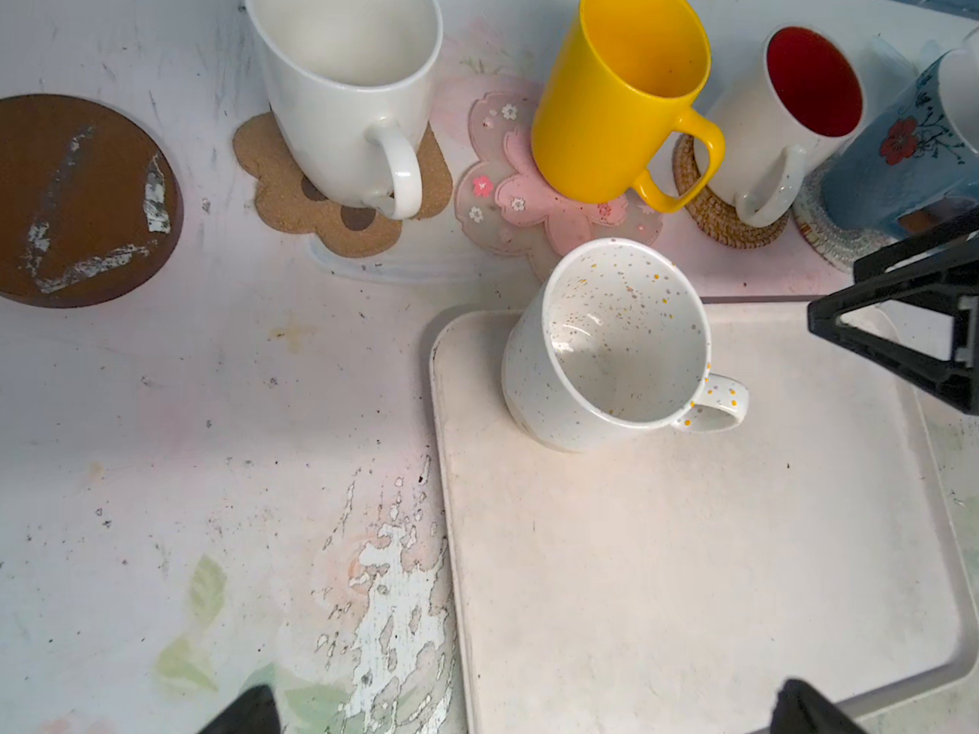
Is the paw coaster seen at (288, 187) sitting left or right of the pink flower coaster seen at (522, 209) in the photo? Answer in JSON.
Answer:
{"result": "left"}
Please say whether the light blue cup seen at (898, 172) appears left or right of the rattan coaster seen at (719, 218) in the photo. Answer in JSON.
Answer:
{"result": "right"}
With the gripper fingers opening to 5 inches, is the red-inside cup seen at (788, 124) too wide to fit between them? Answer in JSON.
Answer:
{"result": false}
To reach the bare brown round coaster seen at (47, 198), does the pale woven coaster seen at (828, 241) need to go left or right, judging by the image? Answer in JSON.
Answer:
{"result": "left"}
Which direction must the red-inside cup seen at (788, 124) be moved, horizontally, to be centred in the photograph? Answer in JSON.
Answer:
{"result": "left"}
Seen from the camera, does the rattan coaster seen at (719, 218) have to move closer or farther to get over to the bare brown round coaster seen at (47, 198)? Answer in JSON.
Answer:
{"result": "closer"}
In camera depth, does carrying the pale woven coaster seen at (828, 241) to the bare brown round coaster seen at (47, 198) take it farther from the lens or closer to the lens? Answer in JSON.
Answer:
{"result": "closer"}
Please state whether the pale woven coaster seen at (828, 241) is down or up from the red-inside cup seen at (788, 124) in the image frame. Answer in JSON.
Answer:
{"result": "down"}
